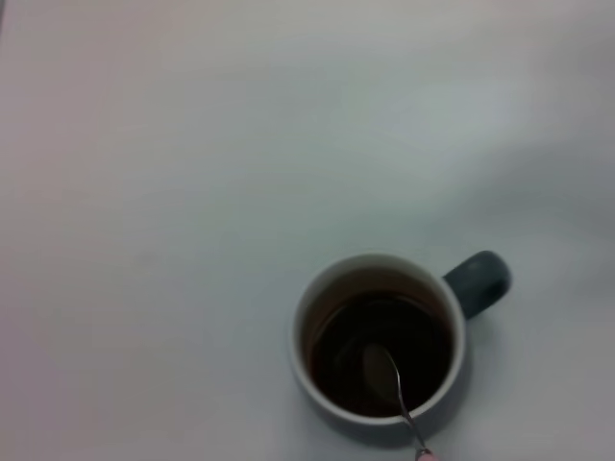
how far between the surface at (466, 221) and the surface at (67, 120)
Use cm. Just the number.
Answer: 30.5
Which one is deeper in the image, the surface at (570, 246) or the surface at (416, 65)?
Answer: surface at (416, 65)
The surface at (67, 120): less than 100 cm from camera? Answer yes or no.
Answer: Yes
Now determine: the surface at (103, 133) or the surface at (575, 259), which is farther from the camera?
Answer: surface at (103, 133)
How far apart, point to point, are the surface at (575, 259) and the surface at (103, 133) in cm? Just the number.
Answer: 33.4
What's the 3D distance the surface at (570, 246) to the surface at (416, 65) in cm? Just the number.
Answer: 16.1
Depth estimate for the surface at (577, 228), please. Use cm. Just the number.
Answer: 34.8
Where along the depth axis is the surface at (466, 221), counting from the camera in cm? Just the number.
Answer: 36.3
